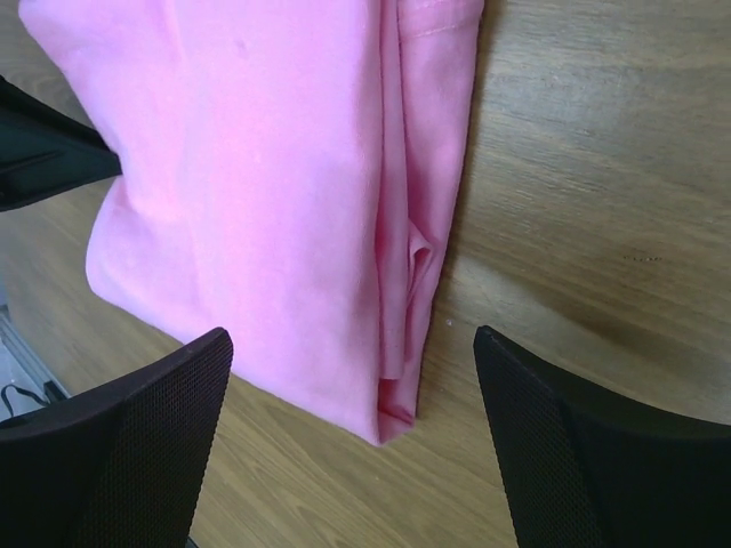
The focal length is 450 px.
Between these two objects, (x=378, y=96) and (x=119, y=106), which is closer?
(x=378, y=96)

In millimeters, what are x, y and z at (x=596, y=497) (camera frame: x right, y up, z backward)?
(36, -35, -70)

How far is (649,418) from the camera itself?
74 millimetres

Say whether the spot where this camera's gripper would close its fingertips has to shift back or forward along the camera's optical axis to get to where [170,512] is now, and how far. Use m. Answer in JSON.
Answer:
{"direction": "back", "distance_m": 0.045}

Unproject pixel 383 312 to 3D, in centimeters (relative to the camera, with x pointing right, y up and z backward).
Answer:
(0.6, -1.4, -17.7)

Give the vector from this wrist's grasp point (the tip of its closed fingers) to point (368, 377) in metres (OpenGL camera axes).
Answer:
(0.006, -0.020, -0.029)

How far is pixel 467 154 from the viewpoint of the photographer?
0.166 metres

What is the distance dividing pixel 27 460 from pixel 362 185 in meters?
0.120

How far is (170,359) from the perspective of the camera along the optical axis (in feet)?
0.377

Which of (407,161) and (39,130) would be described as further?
(39,130)

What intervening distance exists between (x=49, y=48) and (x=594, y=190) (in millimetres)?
298

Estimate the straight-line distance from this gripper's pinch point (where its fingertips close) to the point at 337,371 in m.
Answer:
0.041

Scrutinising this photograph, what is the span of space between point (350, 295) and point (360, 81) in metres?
0.075

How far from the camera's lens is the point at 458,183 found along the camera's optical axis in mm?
166

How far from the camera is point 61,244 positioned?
1.509 feet

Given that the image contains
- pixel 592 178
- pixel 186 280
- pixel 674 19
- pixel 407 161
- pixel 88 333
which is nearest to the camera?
pixel 674 19

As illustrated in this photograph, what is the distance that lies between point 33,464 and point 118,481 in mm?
24

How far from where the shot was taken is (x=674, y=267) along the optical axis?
13.5 cm

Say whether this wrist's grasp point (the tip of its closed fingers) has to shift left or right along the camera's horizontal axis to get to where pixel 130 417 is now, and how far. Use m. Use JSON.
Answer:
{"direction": "left", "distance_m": 0.041}

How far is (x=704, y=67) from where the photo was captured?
0.390 feet

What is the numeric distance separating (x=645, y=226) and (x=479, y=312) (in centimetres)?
6.7

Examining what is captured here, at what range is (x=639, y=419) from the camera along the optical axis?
0.238 feet

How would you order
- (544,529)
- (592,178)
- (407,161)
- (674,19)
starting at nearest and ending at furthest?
(544,529)
(674,19)
(592,178)
(407,161)

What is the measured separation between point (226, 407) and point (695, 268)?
0.988ft

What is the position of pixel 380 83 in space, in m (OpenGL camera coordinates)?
(0.004, 0.065, -0.151)

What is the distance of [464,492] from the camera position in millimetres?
211

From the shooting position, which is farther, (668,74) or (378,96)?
(378,96)
